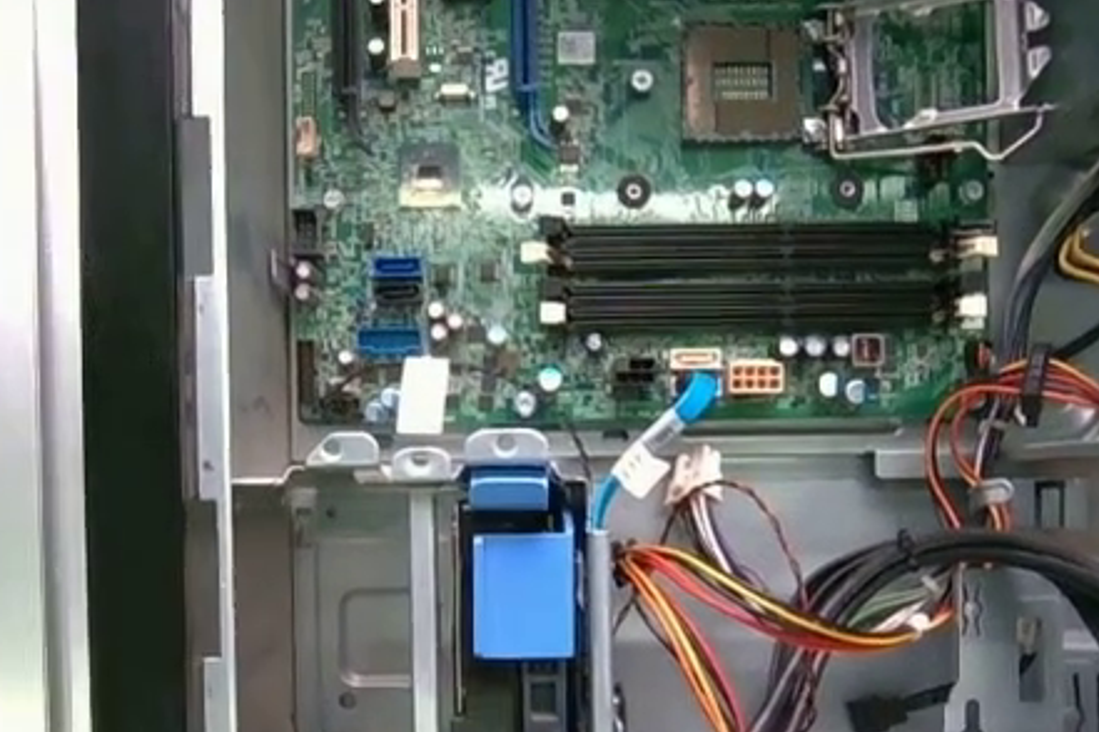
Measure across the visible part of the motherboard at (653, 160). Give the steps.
True size ~ 24.3 cm
Opposite edges: (295, 160), (988, 160)
Size in pixels = 988 - 295 = 693 px
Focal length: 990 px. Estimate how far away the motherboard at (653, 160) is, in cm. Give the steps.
Distance from the camera = focal length * true size / size in pixels = 990 * 24.3 / 693 = 34.7 cm
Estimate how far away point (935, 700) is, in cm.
35.6
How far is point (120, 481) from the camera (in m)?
0.191
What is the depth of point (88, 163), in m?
0.190
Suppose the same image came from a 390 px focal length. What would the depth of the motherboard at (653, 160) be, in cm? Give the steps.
Distance from the camera = focal length * true size / size in pixels = 390 * 24.3 / 693 = 13.7 cm
